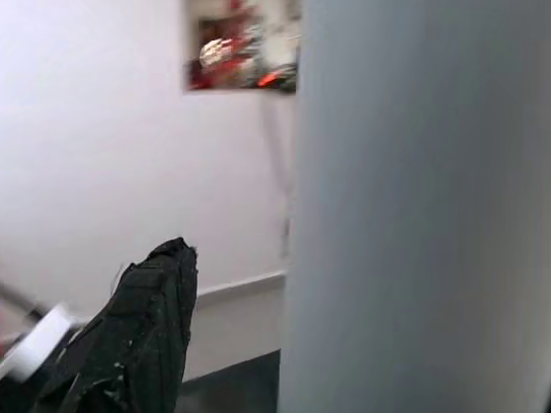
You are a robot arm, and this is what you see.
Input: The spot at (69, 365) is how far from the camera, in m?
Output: Roughly 0.062 metres.
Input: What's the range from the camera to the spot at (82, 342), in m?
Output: Estimated at 0.066 metres.
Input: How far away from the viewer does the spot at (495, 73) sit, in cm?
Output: Depth: 4.6 centimetres.
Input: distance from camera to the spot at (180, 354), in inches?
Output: Roughly 3.1 inches from the viewpoint.
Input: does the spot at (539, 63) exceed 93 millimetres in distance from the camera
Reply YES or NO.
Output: NO
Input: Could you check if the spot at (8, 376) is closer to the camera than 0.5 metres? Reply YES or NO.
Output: YES
